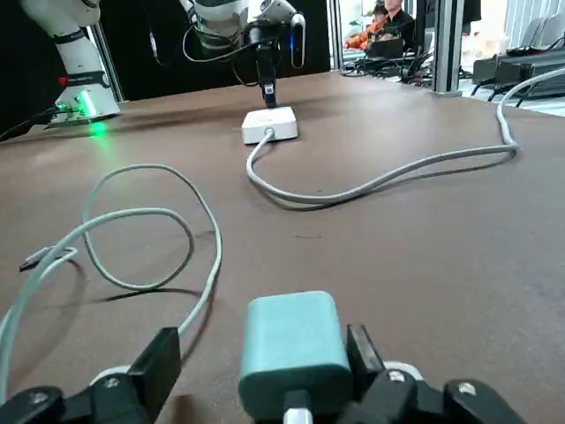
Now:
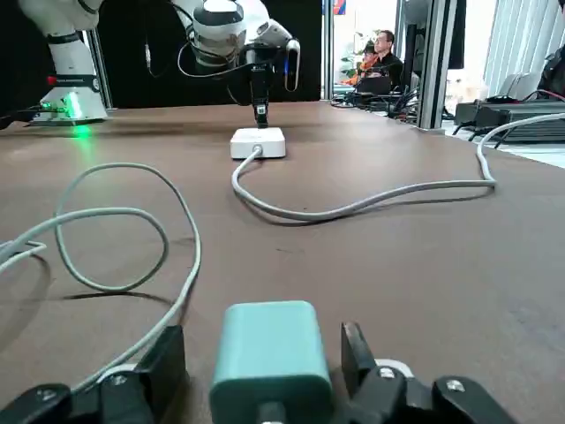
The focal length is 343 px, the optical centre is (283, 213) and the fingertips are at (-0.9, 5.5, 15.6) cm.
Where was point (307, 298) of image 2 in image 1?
[326, 285]
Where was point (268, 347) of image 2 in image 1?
[289, 340]
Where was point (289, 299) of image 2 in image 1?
[307, 289]
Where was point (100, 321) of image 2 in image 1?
[135, 319]
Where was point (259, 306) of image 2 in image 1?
[278, 299]
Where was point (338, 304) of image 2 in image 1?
[357, 288]
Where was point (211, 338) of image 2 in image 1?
[238, 330]
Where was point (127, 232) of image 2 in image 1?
[152, 229]
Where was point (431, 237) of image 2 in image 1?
[450, 211]
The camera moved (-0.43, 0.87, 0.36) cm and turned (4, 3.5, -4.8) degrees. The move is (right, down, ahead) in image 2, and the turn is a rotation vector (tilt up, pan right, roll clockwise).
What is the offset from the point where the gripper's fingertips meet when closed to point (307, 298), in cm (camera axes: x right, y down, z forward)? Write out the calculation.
Match in image 1: (326, 285)
Lens distortion: small, but there's too little parallax to triangulate reliably
Depth by eye ~ 19.6 cm
Right of the camera = (x - centre x) * depth / focal length = (307 - 283) * 19.6 / 343 = 1.4 cm
Down from the camera = (y - centre y) * depth / focal length = (298 - 213) * 19.6 / 343 = 4.9 cm
From the fingertips = (right, down, depth) - fingertips = (1.4, 4.9, 19.6) - (-0.9, 5.5, 15.6) = (2.3, -0.6, 4.0) cm
Would the fingertips close on that exact spot? no
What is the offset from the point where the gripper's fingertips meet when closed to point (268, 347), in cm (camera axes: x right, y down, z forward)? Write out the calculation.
Match in image 1: (289, 340)
Lens distortion: small
Without the rotation = (289, 340) rotated by (-4, -3.5, 4.8) degrees = (256, 367)
Shift in y = 367 - 347 = 20 px
Pixels from centre = 367 - 213 = 154 px
Depth = (focal length * move down - pixels from centre * move ahead) / shift = (343 * 0.87 - 154 * 0.36) / 20 = (298.41 - 55.44) / 20 = 242.97 / 20 = 12.1 cm
Right of the camera = (x - centre x) * depth / focal length = (268 - 283) * 12.1 / 343 = -0.5 cm
Down from the camera = (y - centre y) * depth / focal length = (347 - 213) * 12.1 / 343 = 4.7 cm
From the fingertips = (right, down, depth) - fingertips = (-0.5, 4.7, 12.1) - (-0.9, 5.5, 15.6) = (0.4, -0.8, -3.5) cm
Would the fingertips close on that exact spot? maybe
